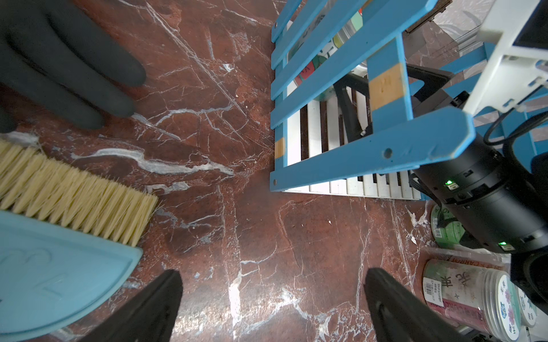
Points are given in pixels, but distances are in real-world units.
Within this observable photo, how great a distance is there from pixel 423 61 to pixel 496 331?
51.6 cm

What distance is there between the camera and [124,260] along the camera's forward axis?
0.145 m

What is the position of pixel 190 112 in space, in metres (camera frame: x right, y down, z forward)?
(-0.083, -0.055, 0.194)

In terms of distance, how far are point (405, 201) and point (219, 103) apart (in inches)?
13.58

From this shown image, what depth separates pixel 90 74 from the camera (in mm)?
144

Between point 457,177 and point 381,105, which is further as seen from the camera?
point 457,177

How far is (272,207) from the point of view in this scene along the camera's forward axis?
218mm

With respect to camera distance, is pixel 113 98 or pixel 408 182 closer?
pixel 113 98

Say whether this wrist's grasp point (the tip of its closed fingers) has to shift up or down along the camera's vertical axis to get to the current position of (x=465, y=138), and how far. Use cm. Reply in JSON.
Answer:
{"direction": "up", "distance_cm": 6.2}

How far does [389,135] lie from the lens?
10.3 centimetres

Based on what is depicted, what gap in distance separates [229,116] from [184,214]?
10.5cm

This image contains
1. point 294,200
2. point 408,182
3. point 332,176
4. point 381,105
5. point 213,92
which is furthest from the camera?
point 408,182

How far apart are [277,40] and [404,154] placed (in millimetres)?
230

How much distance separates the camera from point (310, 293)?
0.222m

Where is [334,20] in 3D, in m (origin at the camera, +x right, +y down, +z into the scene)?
(0.048, -0.110, 0.150)

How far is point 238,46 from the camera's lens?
23.3 cm

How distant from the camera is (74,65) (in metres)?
0.139

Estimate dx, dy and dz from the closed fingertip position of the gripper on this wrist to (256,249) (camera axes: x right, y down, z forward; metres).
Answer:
(-0.018, 0.028, 0.106)

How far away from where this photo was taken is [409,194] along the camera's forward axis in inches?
12.60

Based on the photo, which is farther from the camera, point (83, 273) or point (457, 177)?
point (457, 177)

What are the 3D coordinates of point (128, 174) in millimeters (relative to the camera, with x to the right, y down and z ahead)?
(-122, 3, 161)

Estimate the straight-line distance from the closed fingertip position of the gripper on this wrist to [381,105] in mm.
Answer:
110

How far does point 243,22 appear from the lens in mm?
242

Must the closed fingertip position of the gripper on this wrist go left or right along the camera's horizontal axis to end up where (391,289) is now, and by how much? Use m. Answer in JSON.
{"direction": "right", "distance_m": 0.047}

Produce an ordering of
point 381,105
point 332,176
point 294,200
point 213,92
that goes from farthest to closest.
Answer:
point 294,200, point 213,92, point 332,176, point 381,105

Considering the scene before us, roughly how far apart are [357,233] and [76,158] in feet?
1.029

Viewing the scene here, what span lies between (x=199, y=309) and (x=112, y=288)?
0.069 metres
